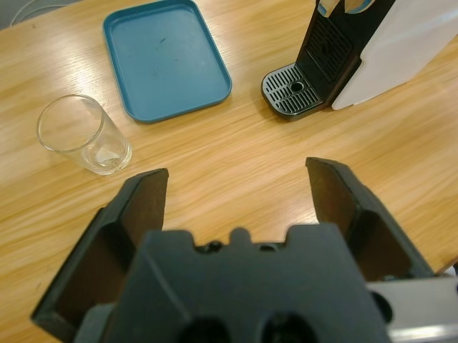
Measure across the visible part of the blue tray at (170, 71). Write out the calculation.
Physical size ≈ 17.2 cm
Opposite edges: (115, 72), (214, 44)
Apparent size = √((214 - 115)² + (72 - 44)²) = 103 px
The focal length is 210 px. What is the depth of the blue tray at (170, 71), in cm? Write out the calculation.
Distance from the camera = focal length · physical size / apparent size = 210 · 17.2 / 103 = 35.1 cm
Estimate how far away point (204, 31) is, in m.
0.378
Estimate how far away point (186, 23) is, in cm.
38.1
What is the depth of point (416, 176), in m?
0.321
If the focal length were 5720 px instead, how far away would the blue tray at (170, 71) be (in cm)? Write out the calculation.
Distance from the camera = focal length · physical size / apparent size = 5720 · 17.2 / 103 = 955.2 cm
